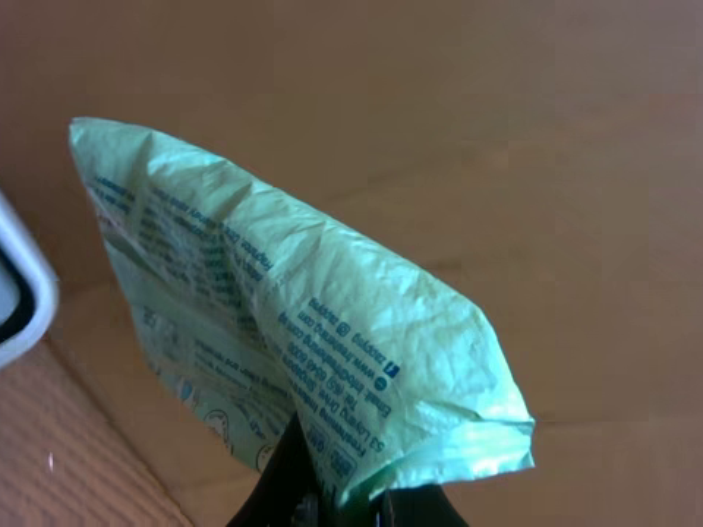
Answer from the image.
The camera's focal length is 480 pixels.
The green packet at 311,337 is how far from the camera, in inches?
I'd say 3.1 inches.

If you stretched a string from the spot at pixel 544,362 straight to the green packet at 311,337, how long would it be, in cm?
18.2 centimeters

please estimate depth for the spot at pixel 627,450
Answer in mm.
It's 240 millimeters away.

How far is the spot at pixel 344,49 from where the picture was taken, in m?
About 0.182 meters.

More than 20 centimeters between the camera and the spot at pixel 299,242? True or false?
False

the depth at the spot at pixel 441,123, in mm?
Maybe 186 millimeters.

